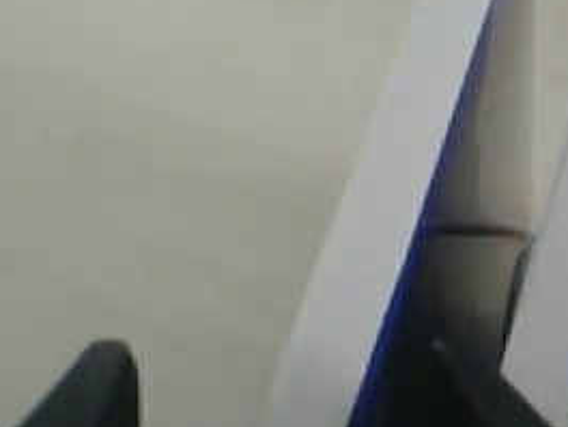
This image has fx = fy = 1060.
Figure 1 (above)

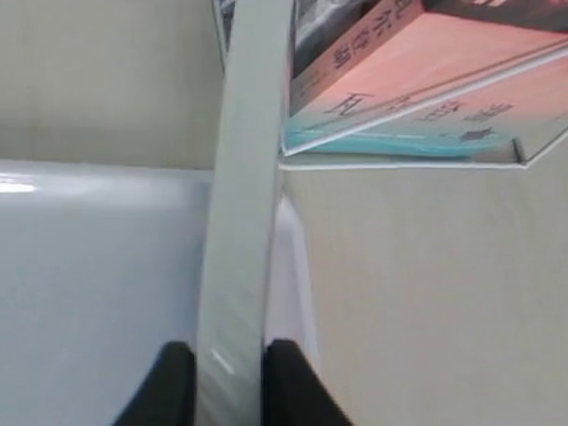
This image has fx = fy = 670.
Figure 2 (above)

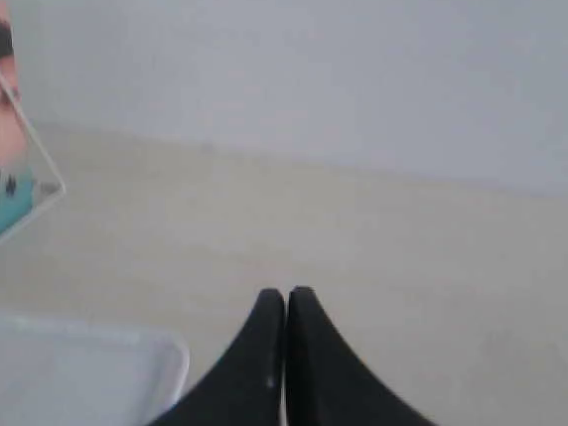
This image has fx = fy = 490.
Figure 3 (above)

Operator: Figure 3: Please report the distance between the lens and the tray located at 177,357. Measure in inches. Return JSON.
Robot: {"estimate_in": 14.7}
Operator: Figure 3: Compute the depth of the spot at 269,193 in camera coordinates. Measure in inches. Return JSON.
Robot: {"estimate_in": 23.9}
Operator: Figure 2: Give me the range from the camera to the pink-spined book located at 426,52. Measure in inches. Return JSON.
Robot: {"estimate_in": 10.2}
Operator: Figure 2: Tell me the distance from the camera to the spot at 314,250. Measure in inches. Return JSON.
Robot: {"estimate_in": 13.9}
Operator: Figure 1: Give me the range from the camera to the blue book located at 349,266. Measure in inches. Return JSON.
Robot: {"estimate_in": 5.7}
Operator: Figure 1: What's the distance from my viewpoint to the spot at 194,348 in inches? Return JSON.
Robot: {"estimate_in": 14.0}
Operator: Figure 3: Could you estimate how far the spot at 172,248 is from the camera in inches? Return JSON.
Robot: {"estimate_in": 19.5}
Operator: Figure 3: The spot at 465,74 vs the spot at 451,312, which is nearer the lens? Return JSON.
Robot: {"estimate": "spot at 451,312"}
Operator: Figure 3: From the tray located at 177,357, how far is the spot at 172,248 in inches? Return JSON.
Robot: {"estimate_in": 5.7}
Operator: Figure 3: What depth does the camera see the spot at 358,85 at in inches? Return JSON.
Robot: {"estimate_in": 24.7}
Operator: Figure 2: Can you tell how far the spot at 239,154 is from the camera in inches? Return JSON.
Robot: {"estimate_in": 4.5}
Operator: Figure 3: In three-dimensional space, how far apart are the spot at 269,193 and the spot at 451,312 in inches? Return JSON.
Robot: {"estimate_in": 10.3}
